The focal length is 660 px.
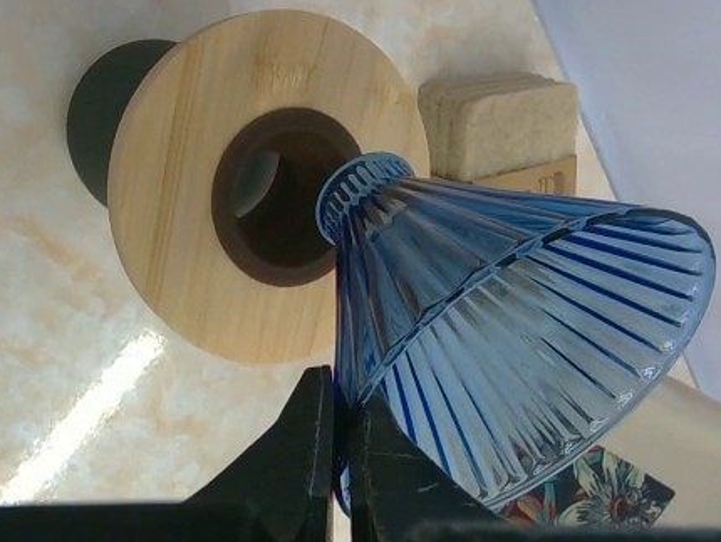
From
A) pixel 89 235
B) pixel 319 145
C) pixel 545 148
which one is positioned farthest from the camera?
pixel 545 148

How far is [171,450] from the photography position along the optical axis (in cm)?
38.7

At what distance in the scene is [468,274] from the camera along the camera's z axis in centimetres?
11.3

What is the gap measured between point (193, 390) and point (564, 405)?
0.878 feet

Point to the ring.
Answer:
[254, 205]

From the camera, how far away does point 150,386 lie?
36.8cm

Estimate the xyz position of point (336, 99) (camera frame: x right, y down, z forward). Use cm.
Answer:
(-0.8, -5.7, 22.3)

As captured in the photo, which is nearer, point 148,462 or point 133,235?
point 133,235

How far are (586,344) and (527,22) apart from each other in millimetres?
351

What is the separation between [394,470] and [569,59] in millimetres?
467

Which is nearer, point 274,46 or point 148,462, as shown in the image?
point 274,46

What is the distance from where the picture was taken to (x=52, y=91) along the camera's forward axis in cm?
30.2

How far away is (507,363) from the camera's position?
0.564 ft

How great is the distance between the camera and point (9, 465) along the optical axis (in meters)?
0.33

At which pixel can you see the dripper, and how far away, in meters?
(512, 339), 0.173 meters

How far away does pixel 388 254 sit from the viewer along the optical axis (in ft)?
0.45

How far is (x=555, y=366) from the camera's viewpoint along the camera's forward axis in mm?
170

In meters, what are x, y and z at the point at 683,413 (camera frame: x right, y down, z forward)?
(0.230, 0.102, 0.468)

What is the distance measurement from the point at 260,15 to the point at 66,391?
0.24 m
